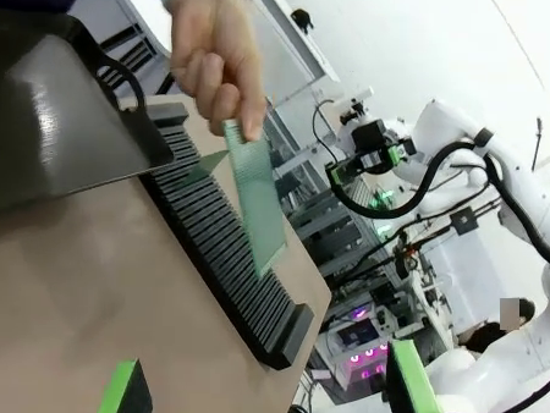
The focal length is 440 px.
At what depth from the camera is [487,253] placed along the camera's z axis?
2.383 metres

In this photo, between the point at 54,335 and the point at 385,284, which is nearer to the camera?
the point at 54,335

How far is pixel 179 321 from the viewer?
22.54 inches

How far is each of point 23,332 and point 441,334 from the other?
8.898ft

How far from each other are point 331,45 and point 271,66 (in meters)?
0.592

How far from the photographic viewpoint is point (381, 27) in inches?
146.96

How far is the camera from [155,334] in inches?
20.68

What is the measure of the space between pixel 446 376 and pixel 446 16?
3.599 metres

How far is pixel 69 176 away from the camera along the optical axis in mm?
461

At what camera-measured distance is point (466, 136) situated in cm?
80.3

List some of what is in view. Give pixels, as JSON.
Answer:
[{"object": "held PCB", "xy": [256, 197]}]

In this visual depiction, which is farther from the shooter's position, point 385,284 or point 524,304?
point 524,304

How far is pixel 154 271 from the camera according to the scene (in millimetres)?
583

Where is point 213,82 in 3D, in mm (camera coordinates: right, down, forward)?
(-53, -108, 372)

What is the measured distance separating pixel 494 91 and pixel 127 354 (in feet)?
13.117

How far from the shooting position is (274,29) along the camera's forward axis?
3.780 metres

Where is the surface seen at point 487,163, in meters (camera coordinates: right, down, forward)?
(0.409, -0.088, 0.787)

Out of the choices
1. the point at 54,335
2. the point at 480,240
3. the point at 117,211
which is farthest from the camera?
the point at 480,240
